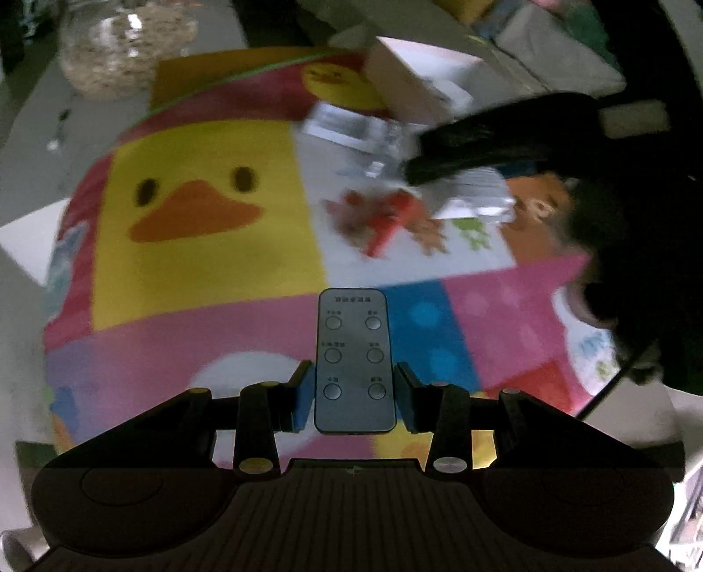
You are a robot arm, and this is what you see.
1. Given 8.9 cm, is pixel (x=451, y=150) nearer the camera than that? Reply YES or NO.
NO
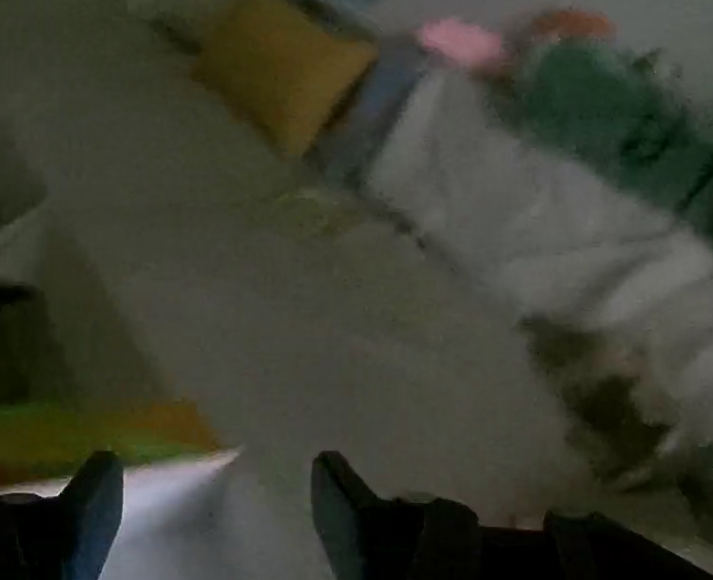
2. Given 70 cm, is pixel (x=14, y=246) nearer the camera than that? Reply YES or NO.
NO
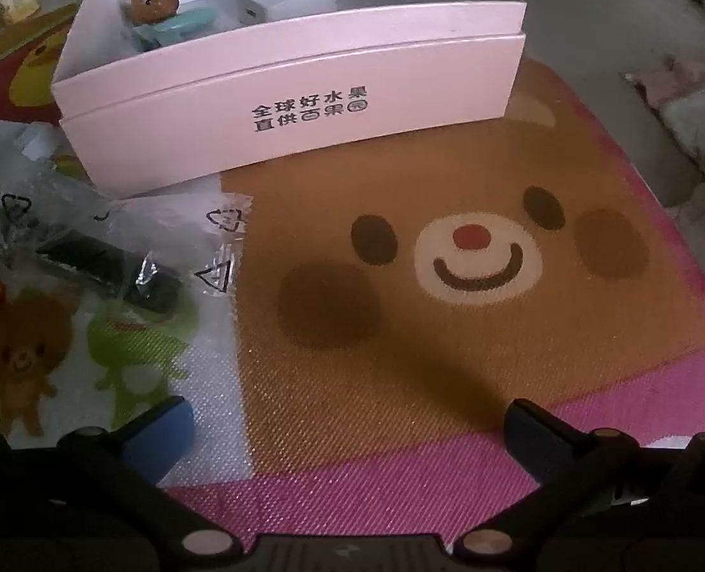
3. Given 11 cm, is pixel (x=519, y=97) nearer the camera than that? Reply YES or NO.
NO
